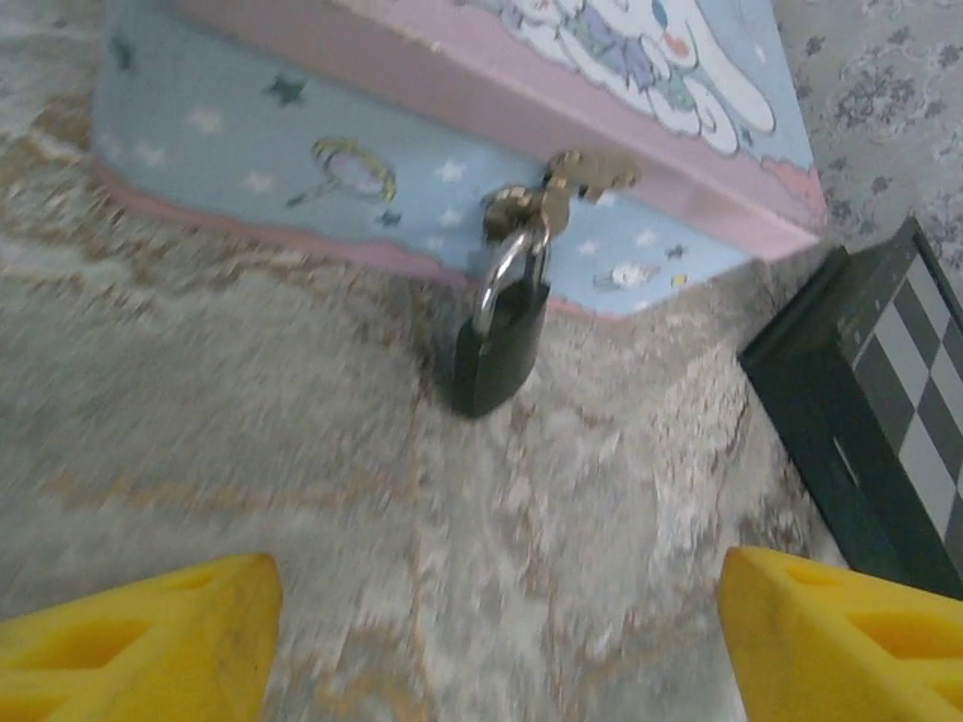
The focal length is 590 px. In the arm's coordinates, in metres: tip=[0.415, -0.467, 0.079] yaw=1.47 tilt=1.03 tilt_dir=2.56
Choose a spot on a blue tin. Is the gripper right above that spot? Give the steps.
Blue tin: at (271, 136)
Spot straight below the gripper: (355, 595)
Error right in the picture ≈ -0.044 m
Error up in the picture ≈ 0.076 m
Picture right, in the arm's axes = (cos(yaw), sin(yaw)) = (cos(1.47), sin(1.47)) = (0.101, 0.995)
Picture up, in the arm's axes = (-sin(yaw), cos(yaw)) = (-0.995, 0.101)
Move = error right * picture right + error up * picture up = -0.044 * (0.101, 0.995) + 0.076 * (-0.995, 0.101) = (-0.080, -0.036) m
Goal = tip + move = (0.415, -0.467) + (-0.080, -0.036) = (0.335, -0.503) m
Length of the move = sqrt((-0.080)^2 + (-0.036)^2) = 0.088 m
Lined up (within 0.02 m)? 0.088 >= 0.02, so no
